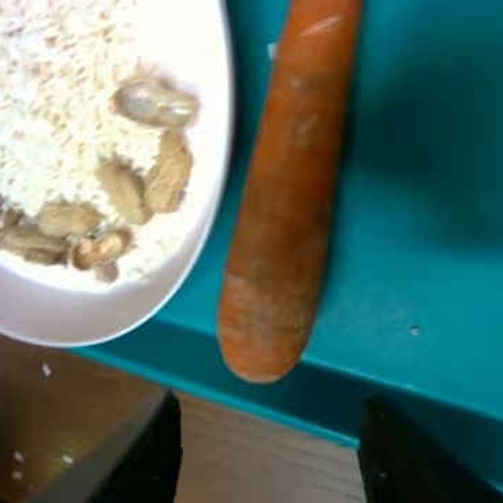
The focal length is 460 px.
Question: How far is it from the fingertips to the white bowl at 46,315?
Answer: 4.8 inches in a straight line.

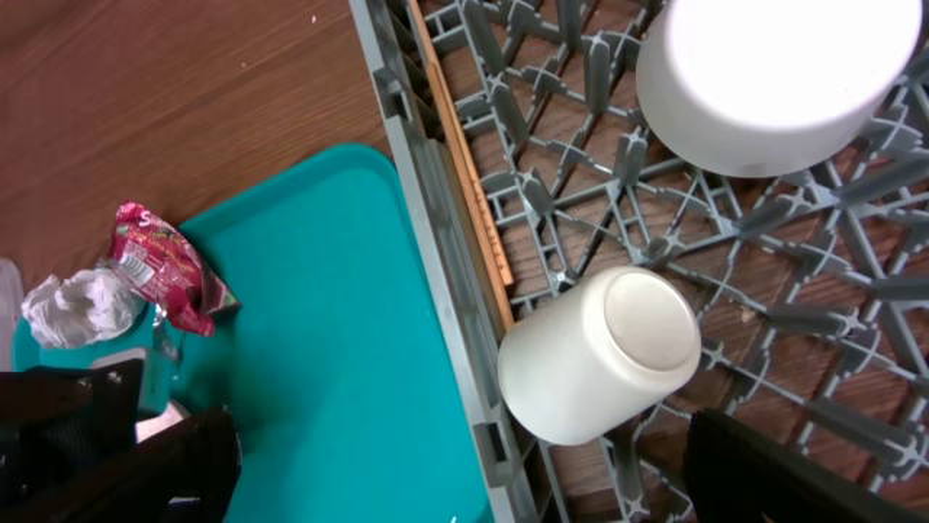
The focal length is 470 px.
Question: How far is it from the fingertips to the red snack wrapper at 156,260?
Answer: 14.8 inches in a straight line.

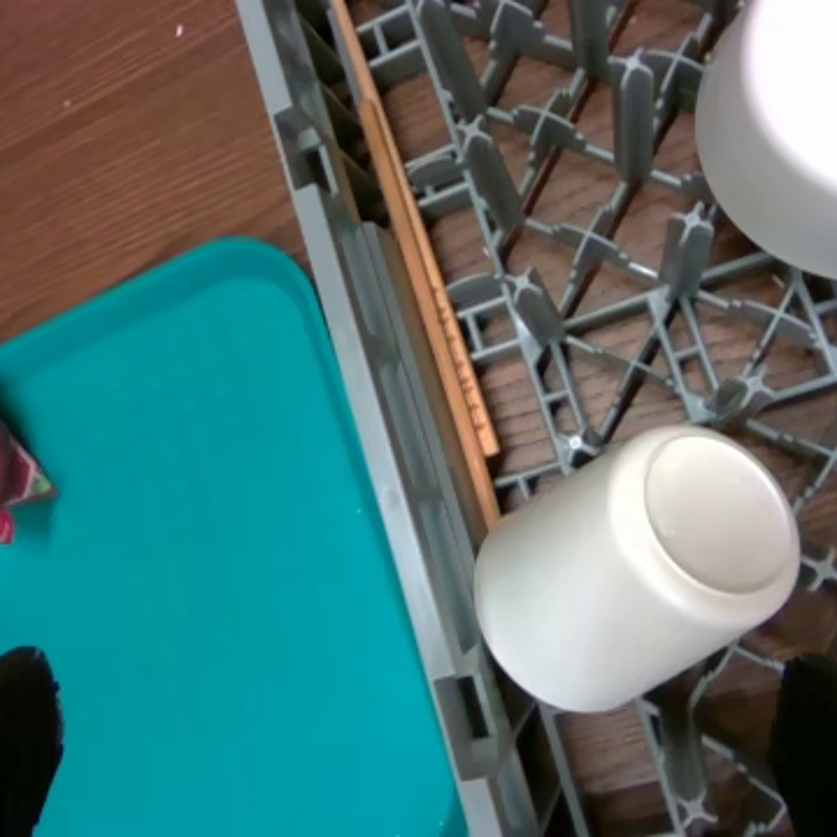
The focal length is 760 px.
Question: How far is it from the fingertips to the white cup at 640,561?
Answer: 4.4 inches in a straight line.

